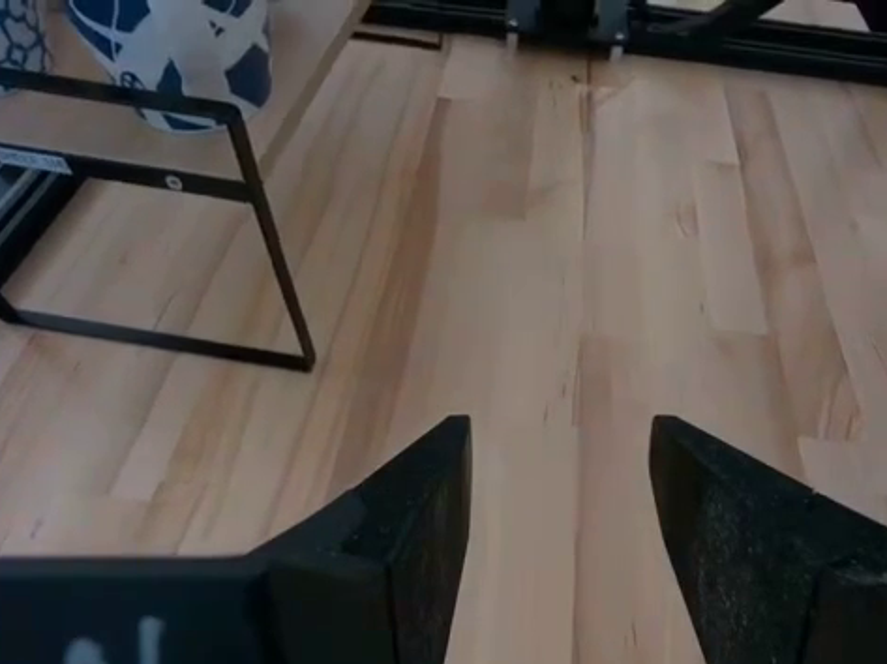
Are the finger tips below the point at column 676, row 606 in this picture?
No.

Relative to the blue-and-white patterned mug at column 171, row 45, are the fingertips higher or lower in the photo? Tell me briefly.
In the photo, the fingertips appear lower than the blue-and-white patterned mug at column 171, row 45.

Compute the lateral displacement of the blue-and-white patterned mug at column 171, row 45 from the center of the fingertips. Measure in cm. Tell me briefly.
14.6 centimeters left to line up with the blue-and-white patterned mug at column 171, row 45.

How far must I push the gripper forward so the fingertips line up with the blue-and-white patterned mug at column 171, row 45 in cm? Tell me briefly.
16.5 centimeters more.

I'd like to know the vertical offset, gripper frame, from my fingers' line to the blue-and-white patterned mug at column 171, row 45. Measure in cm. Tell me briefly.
8.5 centimeters up in the wrist view.

